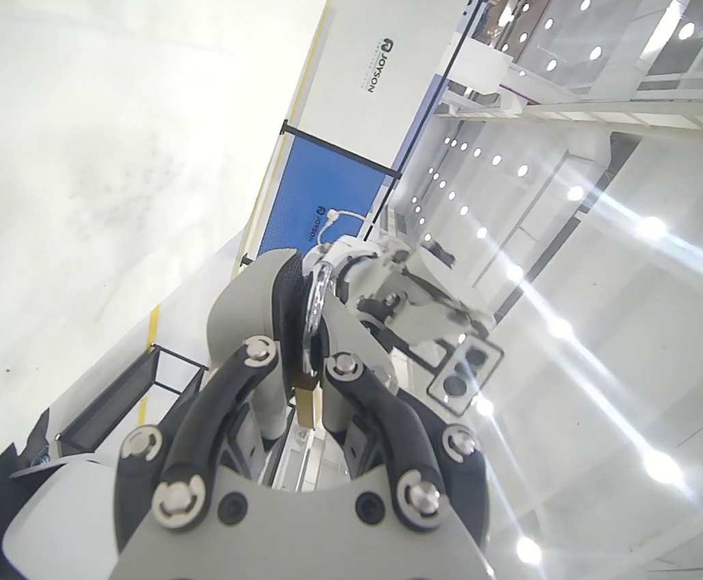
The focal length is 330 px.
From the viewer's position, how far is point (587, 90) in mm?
7700

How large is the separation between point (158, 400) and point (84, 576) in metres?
3.120

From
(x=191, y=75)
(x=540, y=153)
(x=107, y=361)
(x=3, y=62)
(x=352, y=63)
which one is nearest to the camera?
(x=3, y=62)

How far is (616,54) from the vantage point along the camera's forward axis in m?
7.151

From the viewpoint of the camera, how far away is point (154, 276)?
378mm

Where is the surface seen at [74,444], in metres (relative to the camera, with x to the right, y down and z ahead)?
(-1.545, 0.875, 1.609)

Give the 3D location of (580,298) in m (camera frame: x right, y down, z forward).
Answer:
(4.912, 0.181, 7.474)

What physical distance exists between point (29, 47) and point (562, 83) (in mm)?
11089

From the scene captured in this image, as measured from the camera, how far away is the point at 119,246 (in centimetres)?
27.3

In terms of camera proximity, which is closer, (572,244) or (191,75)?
(191,75)

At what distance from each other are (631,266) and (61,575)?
8.709 metres

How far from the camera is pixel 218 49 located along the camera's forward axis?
11.14 inches

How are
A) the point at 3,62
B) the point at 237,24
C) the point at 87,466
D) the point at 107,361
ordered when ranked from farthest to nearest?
the point at 107,361, the point at 87,466, the point at 237,24, the point at 3,62

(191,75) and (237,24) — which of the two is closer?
(191,75)

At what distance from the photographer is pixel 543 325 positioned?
26.259 ft

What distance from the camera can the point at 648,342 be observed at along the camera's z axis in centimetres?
618.3

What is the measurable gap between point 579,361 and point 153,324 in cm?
796.9

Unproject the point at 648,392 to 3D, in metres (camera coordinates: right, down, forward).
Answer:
(5.168, 1.778, 5.992)

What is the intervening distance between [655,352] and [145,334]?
7867mm

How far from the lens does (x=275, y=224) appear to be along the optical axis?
368.3 cm

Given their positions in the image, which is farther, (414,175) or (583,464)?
(414,175)

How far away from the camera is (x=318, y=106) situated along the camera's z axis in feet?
9.910

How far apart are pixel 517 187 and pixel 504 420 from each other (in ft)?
20.378
